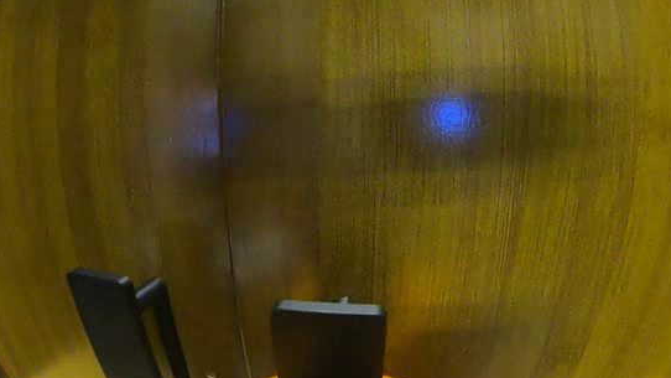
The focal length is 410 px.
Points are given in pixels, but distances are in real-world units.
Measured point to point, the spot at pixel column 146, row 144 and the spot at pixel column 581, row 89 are 15 centimetres apart.
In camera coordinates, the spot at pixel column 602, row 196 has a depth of 12 centimetres.
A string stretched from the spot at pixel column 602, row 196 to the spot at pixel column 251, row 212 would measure 13 centimetres.
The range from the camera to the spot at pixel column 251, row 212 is 14 centimetres.
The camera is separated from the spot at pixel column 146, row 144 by 13 centimetres.
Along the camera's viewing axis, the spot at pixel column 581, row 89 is 11 centimetres out.
